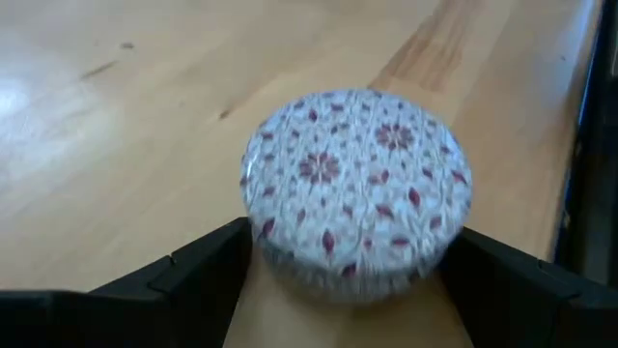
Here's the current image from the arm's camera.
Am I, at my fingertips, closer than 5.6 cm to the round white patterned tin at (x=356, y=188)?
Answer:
yes
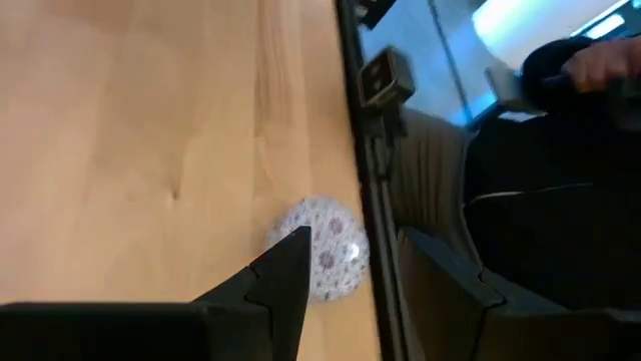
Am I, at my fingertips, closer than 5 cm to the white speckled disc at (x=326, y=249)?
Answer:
no
